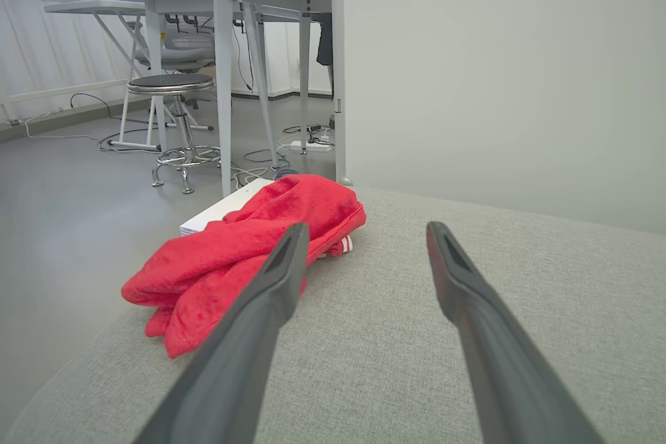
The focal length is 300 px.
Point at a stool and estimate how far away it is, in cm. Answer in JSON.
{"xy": [183, 121], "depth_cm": 131.5}
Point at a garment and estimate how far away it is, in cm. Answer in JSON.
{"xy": [251, 246], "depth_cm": 27.3}
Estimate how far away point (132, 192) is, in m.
1.344
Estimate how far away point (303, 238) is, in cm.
9.9
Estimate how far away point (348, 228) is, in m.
0.326
